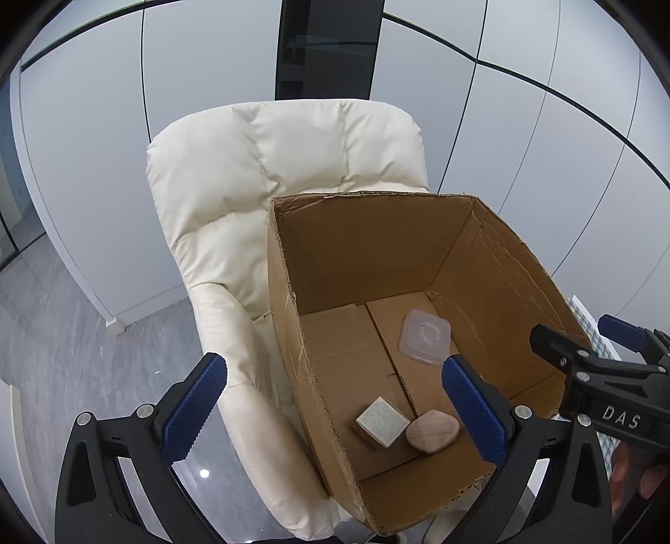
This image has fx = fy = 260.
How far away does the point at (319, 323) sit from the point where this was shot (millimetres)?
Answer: 388 mm
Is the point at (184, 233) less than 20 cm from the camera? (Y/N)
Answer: N
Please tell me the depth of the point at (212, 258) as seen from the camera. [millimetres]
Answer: 311 mm
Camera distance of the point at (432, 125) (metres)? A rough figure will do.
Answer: 1.03 m
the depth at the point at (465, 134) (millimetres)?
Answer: 1143 mm
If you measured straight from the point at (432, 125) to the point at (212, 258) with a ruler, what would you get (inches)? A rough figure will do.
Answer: 48 in
